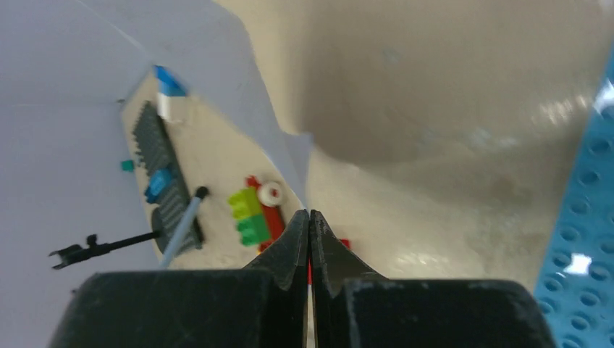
How far away from the viewer does the spot at pixel [180, 237] sit?
(A) 27.2 cm
(B) 43.7 cm
B
I need to know: is the spot at pixel [342, 226] over 20 cm from the camera?
(A) Yes
(B) No
A
From the camera, how far is the spot at pixel [536, 53]?
(A) 37.8 cm
(B) 17.7 cm
(C) 80.7 cm
(D) 8.3 cm
B
need distance the spot at pixel [342, 226] to the spot at pixel [598, 162]
(A) 5.2 cm
(B) 20.4 cm
(C) 10.3 cm
(D) 40.5 cm
B
The spot at pixel [598, 162] is how far from the camera?
(A) 7.5 cm
(B) 15.3 cm
B
